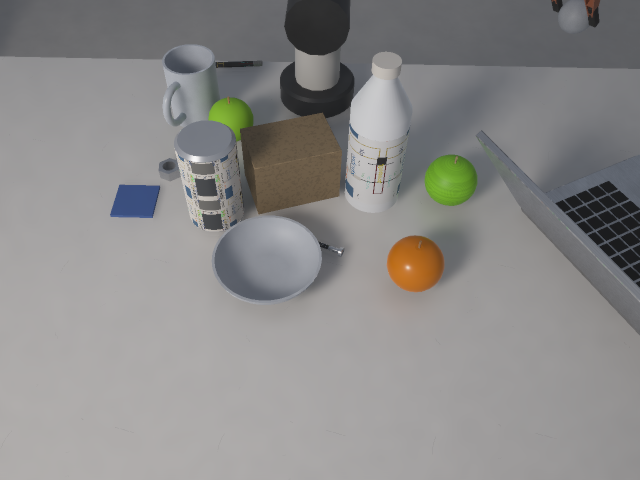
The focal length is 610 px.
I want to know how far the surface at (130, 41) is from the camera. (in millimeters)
Around 2082 millimetres.
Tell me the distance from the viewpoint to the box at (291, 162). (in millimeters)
Around 692 millimetres.
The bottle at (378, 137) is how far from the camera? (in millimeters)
Around 654 millimetres.
